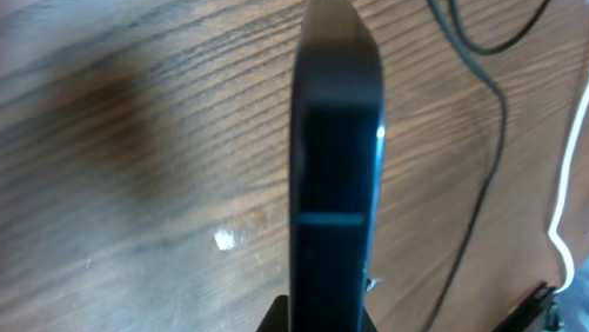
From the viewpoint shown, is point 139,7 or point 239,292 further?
point 239,292

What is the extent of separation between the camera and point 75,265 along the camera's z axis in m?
0.183

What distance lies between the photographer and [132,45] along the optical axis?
172 millimetres

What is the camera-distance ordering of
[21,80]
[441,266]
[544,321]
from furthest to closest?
1. [544,321]
2. [441,266]
3. [21,80]

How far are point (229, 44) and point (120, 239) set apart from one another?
0.371 ft

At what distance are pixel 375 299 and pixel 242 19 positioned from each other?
255mm

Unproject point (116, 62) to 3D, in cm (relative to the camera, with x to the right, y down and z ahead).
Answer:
(-7.8, -4.5, 17.1)

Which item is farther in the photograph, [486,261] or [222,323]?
[486,261]

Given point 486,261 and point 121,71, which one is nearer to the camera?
point 121,71

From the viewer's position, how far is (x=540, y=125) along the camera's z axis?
1.374 feet

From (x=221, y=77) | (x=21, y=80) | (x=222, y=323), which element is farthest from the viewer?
(x=222, y=323)

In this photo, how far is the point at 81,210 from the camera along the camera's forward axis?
178 mm

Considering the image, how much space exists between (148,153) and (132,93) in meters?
0.030

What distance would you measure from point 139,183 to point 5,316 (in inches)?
3.26

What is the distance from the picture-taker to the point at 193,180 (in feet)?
0.676

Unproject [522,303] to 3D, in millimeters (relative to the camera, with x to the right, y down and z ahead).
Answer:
(337, 203, 547)

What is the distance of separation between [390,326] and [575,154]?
0.360 meters

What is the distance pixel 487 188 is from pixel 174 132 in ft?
1.078

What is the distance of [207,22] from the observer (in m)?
0.188

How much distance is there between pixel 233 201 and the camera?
0.733ft

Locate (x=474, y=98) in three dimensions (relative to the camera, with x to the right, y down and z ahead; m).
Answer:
(0.157, -0.059, 0.332)

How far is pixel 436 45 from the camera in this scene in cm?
28.6

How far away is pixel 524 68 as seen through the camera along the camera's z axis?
0.367 metres
